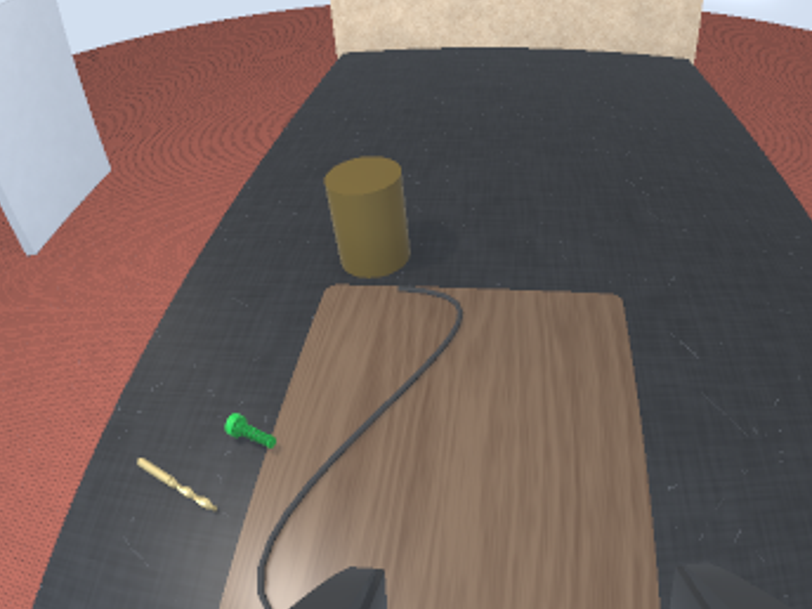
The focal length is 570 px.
**Looking down the gripper's axis, how far ahead of the tips is the cylinder?**
0.281 m

**Looking down the gripper's axis, how far ahead of the tips is the drill bit?**
0.162 m

**Looking down the gripper's axis, how far ahead of the tips is the bolt?**
0.188 m

**Looking down the gripper's axis, how far ahead of the tips is the point at 751,428?**
0.206 m

**Looking down the gripper's axis, how far ahead of the tips is the point at 322,437?**
0.199 m

**Looking down the gripper's axis, how far ahead of the tips is the point at 100,494?**
0.155 m

